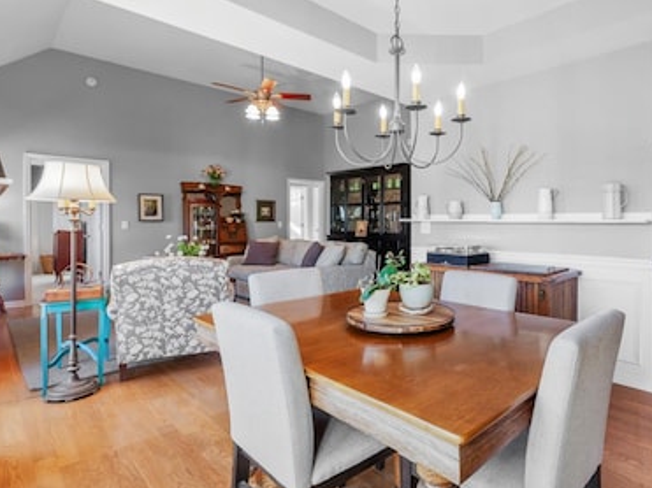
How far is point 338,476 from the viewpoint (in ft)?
4.51

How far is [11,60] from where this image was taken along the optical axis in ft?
20.1

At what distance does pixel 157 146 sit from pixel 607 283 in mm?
6566

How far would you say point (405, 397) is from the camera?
3.56ft

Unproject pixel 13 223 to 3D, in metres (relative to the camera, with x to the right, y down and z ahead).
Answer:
(-3.94, -0.28, 6.46)

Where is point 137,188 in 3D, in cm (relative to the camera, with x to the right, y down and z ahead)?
(-270, -85, 707)

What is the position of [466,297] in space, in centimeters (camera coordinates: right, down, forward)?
(77, 29, 223)

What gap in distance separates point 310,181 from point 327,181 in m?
0.34

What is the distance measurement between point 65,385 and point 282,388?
2.59 m

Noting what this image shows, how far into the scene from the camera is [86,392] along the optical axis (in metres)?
3.22

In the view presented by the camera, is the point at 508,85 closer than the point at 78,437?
No

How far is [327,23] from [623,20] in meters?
1.91

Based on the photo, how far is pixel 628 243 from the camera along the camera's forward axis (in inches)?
108

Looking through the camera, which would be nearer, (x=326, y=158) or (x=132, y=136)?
(x=132, y=136)

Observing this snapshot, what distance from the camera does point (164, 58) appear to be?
6334 mm

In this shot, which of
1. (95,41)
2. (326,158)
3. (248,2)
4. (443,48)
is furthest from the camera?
(326,158)

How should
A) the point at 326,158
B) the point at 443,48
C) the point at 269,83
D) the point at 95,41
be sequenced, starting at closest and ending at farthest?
the point at 443,48 < the point at 269,83 < the point at 95,41 < the point at 326,158

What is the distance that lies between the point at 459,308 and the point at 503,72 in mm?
2249

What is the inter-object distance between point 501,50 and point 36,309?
6321mm

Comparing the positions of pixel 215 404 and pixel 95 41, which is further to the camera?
pixel 95 41

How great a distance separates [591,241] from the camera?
116 inches

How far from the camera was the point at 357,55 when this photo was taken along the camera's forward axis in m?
3.14

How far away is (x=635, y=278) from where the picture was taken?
2726 mm
